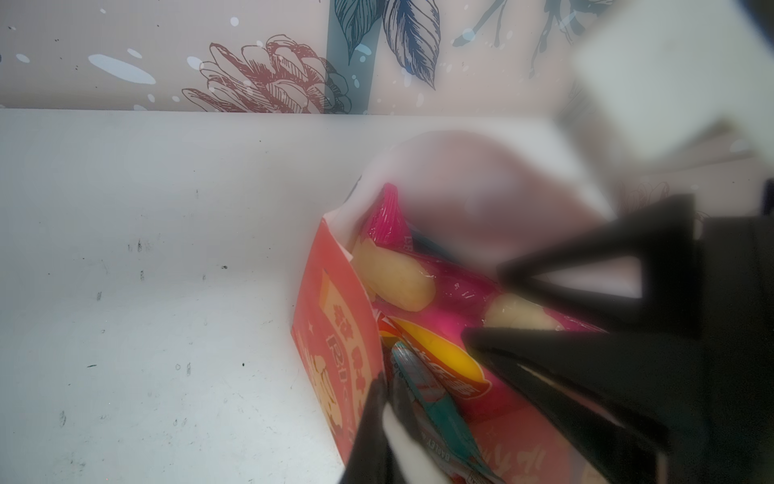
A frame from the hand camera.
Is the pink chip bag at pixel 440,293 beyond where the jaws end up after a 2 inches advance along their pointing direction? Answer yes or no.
Yes
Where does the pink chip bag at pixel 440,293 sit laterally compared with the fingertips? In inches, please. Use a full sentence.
Lining my fingers up with the pink chip bag at pixel 440,293 takes a sideways move of 1.4 inches right.
